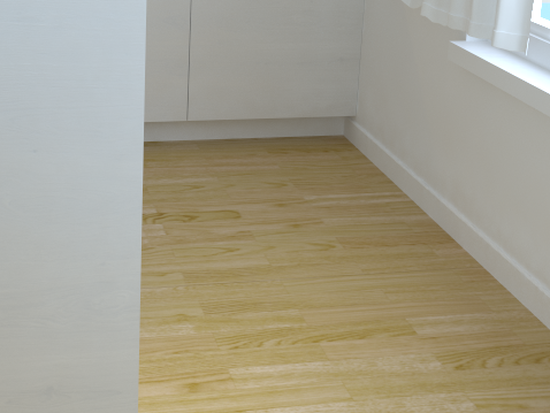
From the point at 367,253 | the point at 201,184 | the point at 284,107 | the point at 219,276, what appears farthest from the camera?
the point at 284,107

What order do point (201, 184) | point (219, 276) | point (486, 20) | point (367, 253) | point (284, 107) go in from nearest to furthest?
point (486, 20), point (219, 276), point (367, 253), point (201, 184), point (284, 107)

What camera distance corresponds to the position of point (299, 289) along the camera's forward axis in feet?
8.32

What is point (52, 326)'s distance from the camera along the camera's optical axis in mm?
1564

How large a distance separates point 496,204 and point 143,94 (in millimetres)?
1405

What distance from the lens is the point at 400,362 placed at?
2248mm

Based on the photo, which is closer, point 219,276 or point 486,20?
point 486,20

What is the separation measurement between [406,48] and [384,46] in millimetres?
176

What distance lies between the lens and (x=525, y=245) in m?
2.52

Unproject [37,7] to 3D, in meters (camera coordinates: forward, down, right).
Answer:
(1.37, -0.27, -0.33)

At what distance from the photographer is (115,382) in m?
1.63

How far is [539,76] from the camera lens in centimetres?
240

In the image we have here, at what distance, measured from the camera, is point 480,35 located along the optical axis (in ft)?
7.93

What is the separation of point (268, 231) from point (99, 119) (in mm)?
1418

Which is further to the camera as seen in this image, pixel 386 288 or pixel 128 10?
pixel 386 288

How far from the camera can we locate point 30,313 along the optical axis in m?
1.55

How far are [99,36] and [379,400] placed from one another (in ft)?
3.39

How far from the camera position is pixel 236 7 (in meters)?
3.30

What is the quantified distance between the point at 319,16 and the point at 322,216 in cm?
79

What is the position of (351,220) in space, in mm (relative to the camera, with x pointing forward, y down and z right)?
(2957, 36, 216)

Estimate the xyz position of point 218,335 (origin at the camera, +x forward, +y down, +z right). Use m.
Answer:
(2.30, 0.28, -0.13)

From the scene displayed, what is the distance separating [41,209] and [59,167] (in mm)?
69

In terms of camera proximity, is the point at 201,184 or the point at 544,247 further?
the point at 201,184
